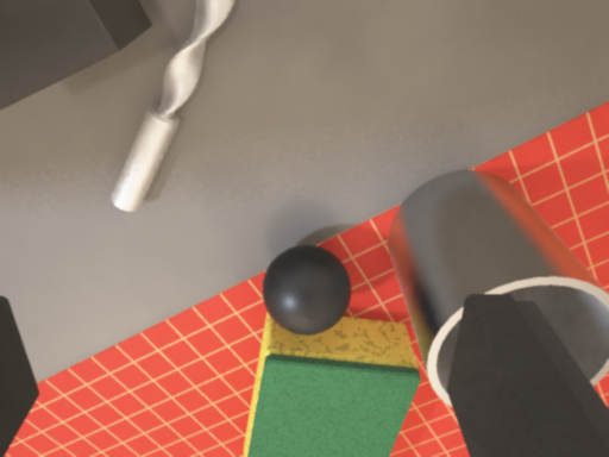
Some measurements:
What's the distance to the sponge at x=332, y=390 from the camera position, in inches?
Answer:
9.2
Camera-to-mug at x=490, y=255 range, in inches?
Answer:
6.6
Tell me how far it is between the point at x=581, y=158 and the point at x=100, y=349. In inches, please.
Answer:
9.9
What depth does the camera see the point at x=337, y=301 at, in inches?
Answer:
8.2
